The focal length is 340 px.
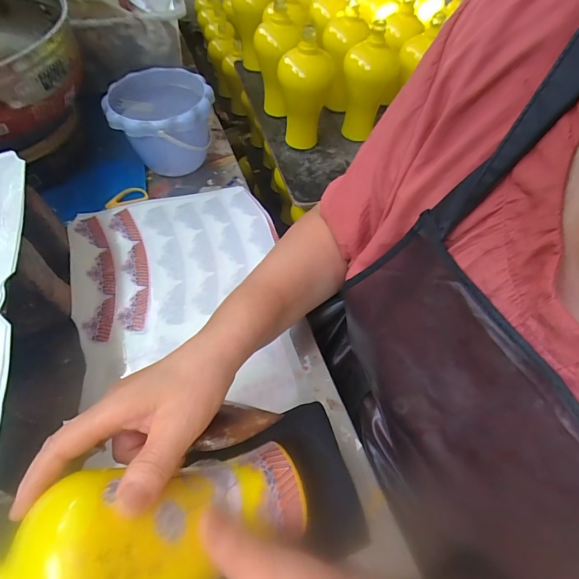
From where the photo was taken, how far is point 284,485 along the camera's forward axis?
24.3 centimetres

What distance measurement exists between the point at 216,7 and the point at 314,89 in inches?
50.87

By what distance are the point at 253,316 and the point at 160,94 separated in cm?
49.0

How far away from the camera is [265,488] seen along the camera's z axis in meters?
0.239

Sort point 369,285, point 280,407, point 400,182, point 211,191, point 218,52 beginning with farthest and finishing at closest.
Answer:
point 218,52 > point 211,191 > point 280,407 > point 369,285 > point 400,182

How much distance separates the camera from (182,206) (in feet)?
1.773

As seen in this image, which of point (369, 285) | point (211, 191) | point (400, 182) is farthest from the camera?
point (211, 191)

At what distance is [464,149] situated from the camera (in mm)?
212

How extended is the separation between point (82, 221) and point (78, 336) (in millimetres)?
188

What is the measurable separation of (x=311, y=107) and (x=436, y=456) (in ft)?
2.076

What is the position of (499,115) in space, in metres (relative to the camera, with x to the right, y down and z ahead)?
(0.121, -0.100, 0.198)

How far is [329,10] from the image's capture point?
2.540 feet

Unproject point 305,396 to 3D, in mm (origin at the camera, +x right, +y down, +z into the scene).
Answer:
(18, 122, 392)

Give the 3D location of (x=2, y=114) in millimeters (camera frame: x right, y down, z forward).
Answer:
(-338, -206, 406)

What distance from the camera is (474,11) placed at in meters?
0.201

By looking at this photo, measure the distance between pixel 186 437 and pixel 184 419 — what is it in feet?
0.035

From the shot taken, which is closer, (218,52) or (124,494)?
(124,494)

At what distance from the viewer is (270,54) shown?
2.165 feet

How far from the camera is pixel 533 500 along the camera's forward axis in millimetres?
197

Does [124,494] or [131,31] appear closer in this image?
[124,494]

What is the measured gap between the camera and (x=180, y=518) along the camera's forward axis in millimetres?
204

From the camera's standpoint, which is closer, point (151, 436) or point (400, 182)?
point (151, 436)

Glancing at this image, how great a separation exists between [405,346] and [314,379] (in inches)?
6.49
